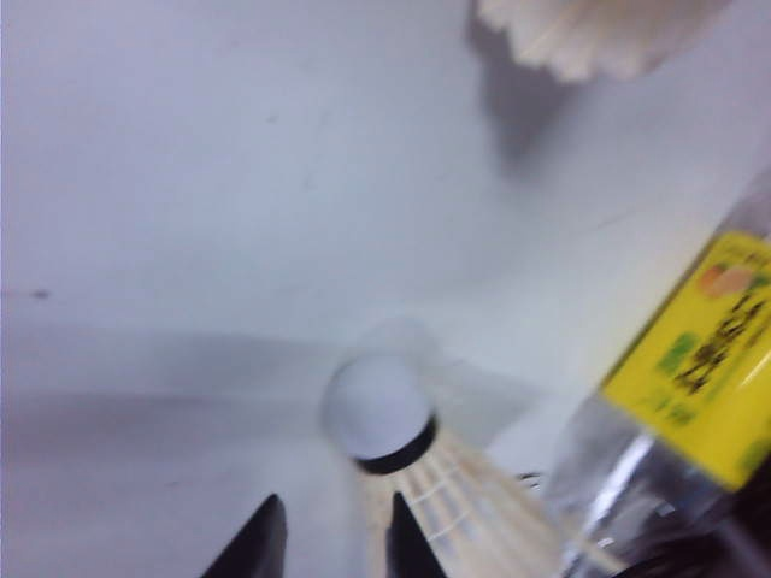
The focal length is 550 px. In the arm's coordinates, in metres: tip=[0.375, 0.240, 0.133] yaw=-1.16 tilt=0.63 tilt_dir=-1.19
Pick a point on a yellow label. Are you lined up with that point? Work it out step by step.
Yellow label: at (694, 376)
Where the gripper would land if it went straight down: (232, 345)
Error right in the image ≈ 0.157 m
Error up in the image ≈ -0.057 m
Image right, in the arm's axes = (cos(yaw), sin(yaw)) = (cos(-1.16), sin(-1.16)) = (0.399, -0.917)
Image up, in the arm's axes = (-sin(yaw), cos(yaw)) = (0.917, 0.399)
Move = error right × image right + error up × image up = 0.157 × (0.399, -0.917) + (-0.057) × (0.917, 0.399) = (0.010, -0.167) m
New position = tip + move = (0.375, 0.240) + (0.010, -0.167) = (0.385, 0.073) m
Distance to move = √(0.010² + (-0.167)²) = 0.167 m
Lined up (within 0.02 m)? 0.167 ≥ 0.02, so no
